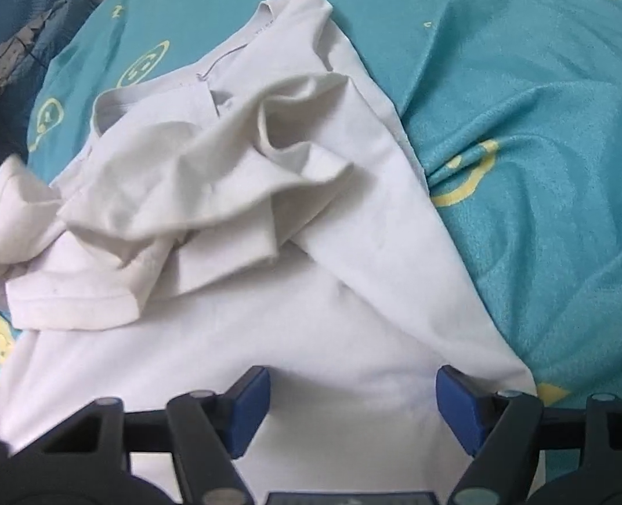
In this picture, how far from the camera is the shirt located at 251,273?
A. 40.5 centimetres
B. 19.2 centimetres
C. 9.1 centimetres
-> B. 19.2 centimetres
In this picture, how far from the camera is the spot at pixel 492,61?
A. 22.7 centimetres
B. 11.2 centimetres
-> A. 22.7 centimetres
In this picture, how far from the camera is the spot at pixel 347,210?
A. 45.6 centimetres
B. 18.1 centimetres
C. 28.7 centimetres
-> B. 18.1 centimetres
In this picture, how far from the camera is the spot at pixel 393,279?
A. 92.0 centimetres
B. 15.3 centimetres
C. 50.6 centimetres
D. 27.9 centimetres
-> B. 15.3 centimetres
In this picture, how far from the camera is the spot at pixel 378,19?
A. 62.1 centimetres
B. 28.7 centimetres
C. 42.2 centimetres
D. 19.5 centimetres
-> B. 28.7 centimetres
